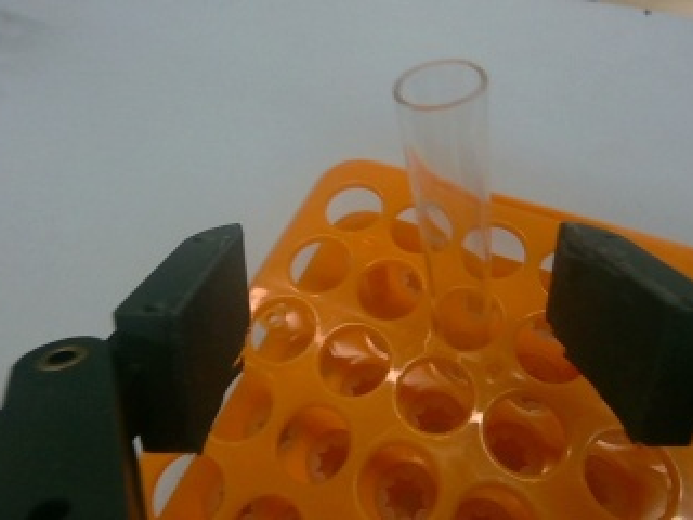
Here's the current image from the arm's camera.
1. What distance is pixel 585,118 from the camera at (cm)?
21.2 centimeters.
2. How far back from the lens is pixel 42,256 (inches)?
8.9 inches.
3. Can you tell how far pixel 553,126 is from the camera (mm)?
213 millimeters.
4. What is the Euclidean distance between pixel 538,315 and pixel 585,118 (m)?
0.136 meters.
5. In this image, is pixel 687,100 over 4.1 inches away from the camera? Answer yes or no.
Yes.
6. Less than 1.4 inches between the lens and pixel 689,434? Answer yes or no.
No.
